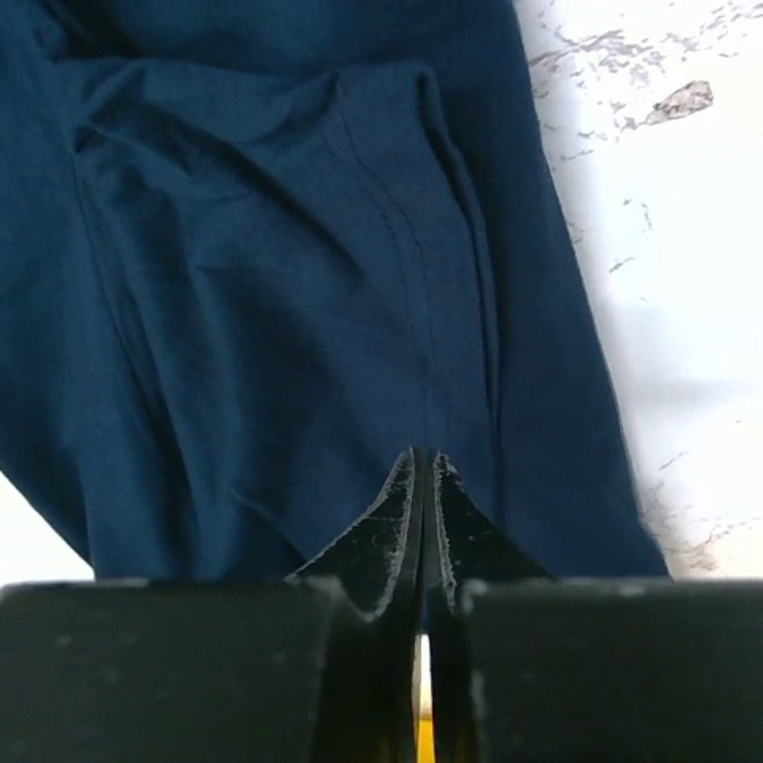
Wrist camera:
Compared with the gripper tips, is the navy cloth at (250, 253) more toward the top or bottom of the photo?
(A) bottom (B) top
B
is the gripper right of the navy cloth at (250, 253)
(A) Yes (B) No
A
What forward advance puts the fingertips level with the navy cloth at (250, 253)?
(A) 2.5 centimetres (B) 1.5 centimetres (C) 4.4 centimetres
C
